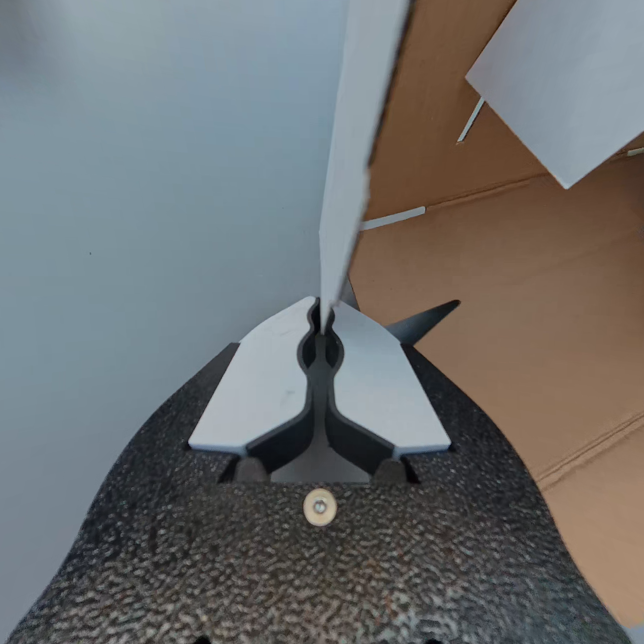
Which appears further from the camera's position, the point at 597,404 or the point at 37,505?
the point at 597,404

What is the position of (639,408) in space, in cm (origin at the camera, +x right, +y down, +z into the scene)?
(20.4, 5.5, 17.3)

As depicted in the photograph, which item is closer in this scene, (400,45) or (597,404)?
(400,45)

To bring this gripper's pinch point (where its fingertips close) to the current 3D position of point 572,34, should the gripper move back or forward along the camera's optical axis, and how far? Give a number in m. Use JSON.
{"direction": "back", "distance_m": 0.080}

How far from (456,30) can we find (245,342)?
0.11 meters

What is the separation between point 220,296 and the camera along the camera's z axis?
0.456 ft

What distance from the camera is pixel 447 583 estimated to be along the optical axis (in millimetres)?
41

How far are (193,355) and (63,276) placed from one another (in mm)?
70

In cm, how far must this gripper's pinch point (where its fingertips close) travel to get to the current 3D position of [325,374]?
3.9

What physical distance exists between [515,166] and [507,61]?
8.8cm

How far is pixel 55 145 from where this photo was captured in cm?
12.8

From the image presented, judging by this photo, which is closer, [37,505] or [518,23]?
[518,23]

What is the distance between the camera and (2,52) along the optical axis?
125 millimetres

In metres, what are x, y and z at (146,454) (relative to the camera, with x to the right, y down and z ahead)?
(-0.040, 0.030, 0.061)

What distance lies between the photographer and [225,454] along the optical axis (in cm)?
6.2

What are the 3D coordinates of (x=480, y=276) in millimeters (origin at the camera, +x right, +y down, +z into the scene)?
(93, -27, 159)

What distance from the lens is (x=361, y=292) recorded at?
14.9cm

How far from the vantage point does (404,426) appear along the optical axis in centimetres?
6.7

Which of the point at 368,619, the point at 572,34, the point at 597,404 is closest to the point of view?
the point at 368,619

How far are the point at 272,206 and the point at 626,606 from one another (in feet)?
1.04

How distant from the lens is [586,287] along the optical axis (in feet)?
0.55

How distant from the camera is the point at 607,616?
0.04m

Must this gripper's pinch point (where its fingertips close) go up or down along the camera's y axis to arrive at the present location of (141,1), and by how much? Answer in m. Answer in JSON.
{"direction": "up", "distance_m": 0.148}

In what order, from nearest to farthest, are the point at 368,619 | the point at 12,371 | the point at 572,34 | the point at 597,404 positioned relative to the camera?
the point at 368,619
the point at 572,34
the point at 12,371
the point at 597,404

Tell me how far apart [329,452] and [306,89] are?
0.643 ft

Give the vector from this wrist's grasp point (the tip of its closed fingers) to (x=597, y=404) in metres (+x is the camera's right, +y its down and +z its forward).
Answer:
(0.172, 0.062, 0.025)

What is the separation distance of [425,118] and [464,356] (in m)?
0.12
